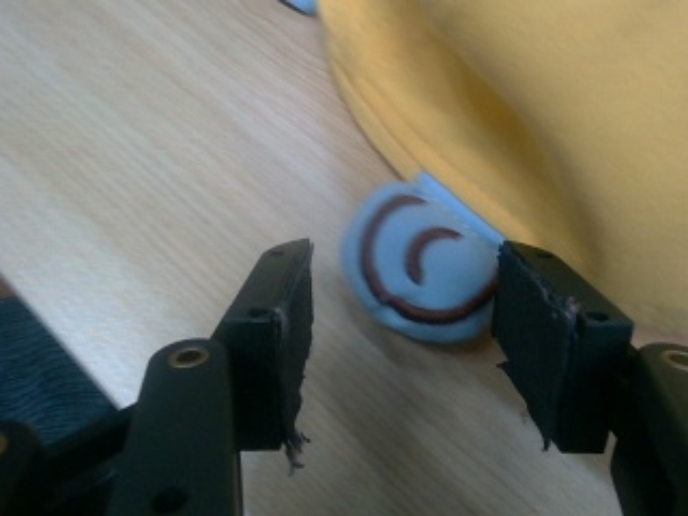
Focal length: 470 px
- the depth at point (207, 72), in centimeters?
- ~15.9 centimeters
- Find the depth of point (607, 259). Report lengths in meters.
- ~0.112 meters
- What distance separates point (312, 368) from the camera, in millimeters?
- ~120 millimeters
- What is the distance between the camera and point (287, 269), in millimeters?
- ~87 millimeters
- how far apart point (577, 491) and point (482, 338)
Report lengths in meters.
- ~0.041 meters
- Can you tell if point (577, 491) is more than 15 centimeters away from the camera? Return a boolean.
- False
